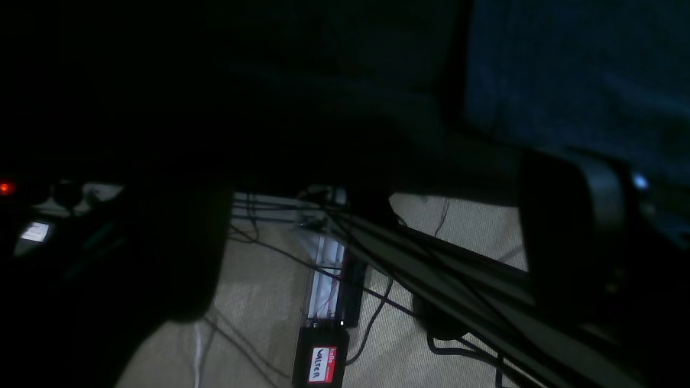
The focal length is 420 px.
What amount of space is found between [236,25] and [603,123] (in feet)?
0.480

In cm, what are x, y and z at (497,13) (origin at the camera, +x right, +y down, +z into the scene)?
(5.3, -6.3, 14.0)

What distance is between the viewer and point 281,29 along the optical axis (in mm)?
119

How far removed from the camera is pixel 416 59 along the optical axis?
0.132 m

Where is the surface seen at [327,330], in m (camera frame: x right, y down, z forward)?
(-0.033, 0.268, 0.823)

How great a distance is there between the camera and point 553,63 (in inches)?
5.93

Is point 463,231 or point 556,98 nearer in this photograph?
point 556,98

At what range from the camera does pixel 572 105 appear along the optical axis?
0.157 meters

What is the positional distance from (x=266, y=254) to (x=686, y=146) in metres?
0.739

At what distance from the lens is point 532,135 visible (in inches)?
5.93

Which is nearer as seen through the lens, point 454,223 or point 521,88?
point 521,88

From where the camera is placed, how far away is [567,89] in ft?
0.508

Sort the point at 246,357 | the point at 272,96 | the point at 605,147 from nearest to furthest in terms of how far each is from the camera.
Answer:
the point at 272,96 → the point at 605,147 → the point at 246,357

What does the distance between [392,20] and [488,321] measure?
0.314 meters

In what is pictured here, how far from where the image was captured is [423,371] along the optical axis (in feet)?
3.289

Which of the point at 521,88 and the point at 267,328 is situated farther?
the point at 267,328

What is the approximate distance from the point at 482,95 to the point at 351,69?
0.048 meters

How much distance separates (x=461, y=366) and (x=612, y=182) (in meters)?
1.097

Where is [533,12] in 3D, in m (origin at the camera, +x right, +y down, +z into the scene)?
(0.069, -0.066, 0.145)

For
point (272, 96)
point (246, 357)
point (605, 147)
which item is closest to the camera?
point (272, 96)

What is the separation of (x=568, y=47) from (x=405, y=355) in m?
0.936

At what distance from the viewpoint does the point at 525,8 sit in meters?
0.143

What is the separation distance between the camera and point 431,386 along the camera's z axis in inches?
39.94
